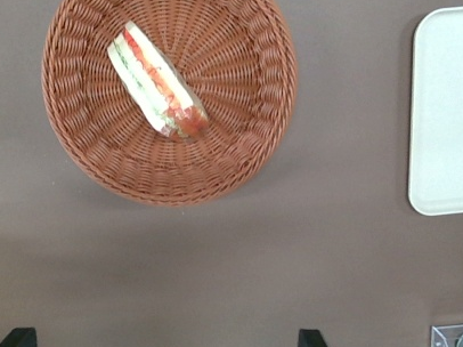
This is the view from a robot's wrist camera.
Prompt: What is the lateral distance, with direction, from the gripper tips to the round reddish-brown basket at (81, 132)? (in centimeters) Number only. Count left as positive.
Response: +13.6

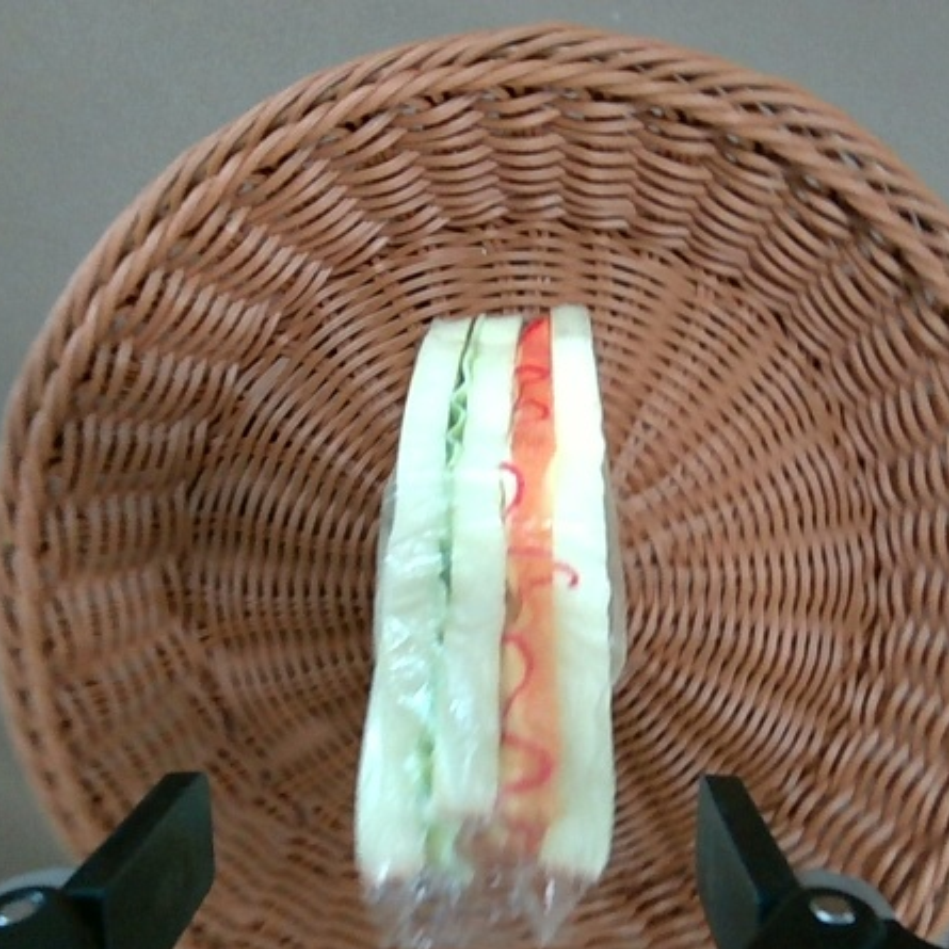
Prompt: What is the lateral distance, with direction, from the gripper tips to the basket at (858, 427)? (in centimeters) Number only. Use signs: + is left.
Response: -11.7

